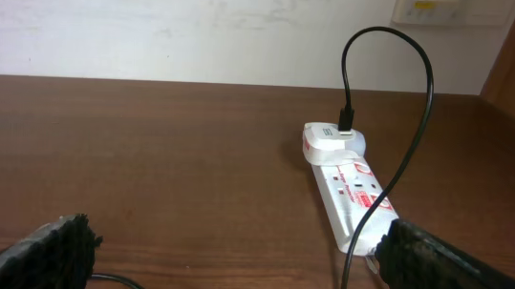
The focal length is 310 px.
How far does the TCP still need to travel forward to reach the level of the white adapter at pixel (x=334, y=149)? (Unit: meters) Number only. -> 0.235
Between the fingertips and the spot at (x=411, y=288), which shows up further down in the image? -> the spot at (x=411, y=288)
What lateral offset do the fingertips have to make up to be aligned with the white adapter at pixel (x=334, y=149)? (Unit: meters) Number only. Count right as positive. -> 0.106
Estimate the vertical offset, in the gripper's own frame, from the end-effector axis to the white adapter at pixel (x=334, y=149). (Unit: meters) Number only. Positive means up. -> -0.108
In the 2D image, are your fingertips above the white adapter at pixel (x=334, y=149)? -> no
